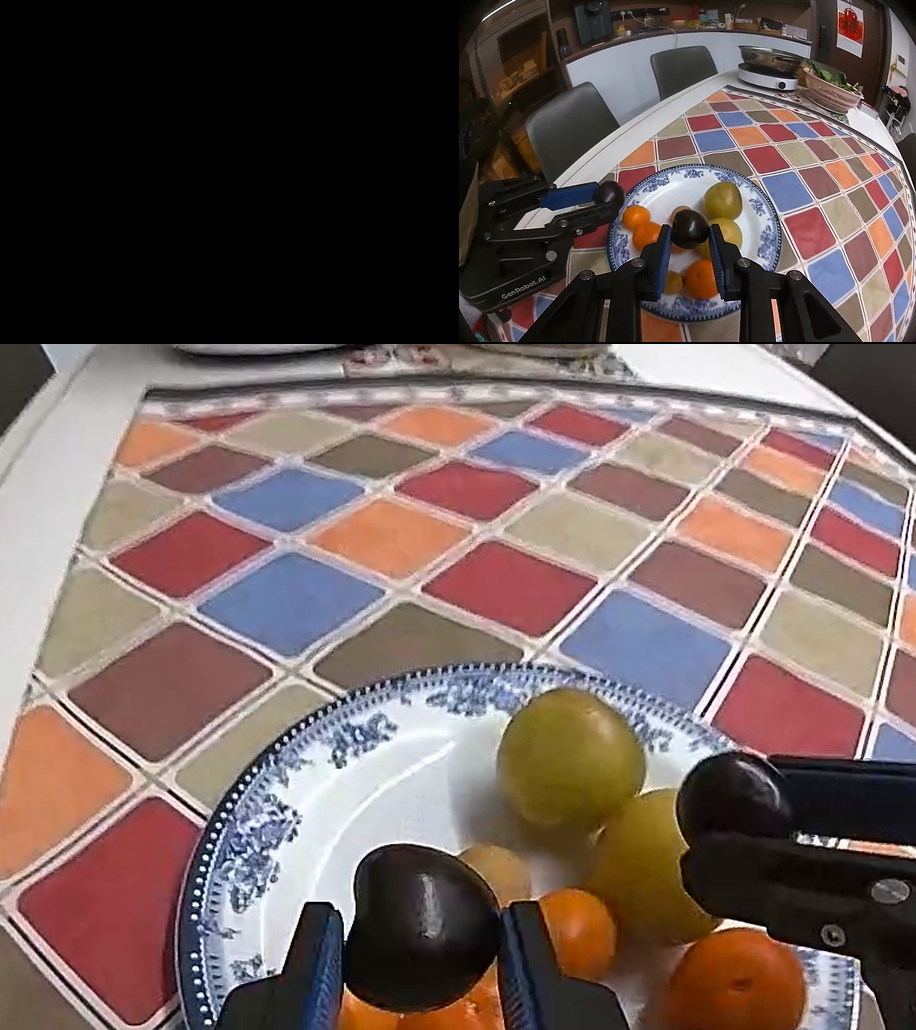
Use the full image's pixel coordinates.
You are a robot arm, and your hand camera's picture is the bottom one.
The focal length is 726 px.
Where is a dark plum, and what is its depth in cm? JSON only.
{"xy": [426, 926], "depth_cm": 11.3}
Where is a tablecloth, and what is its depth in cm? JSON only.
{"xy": [488, 530], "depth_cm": 39.0}
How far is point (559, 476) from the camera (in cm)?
44.2
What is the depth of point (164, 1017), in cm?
19.7
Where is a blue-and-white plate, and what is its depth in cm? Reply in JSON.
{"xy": [299, 812], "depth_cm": 24.1}
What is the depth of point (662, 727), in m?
0.27
